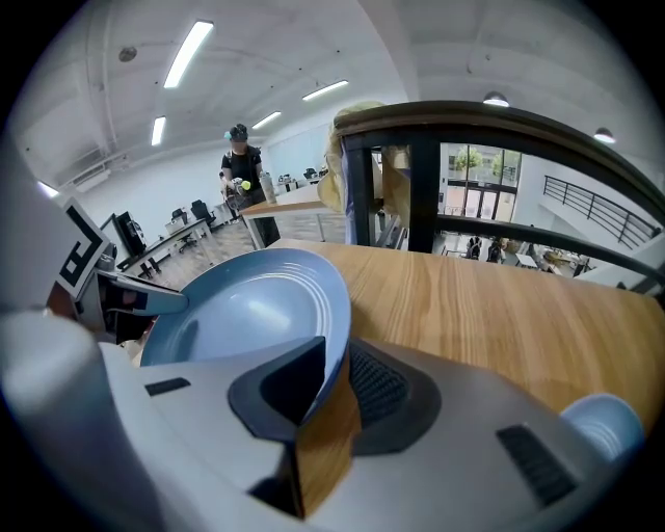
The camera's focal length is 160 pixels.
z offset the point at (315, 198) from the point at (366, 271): 55.3 cm
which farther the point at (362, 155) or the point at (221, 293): the point at (362, 155)
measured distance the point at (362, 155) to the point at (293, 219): 317.7 cm
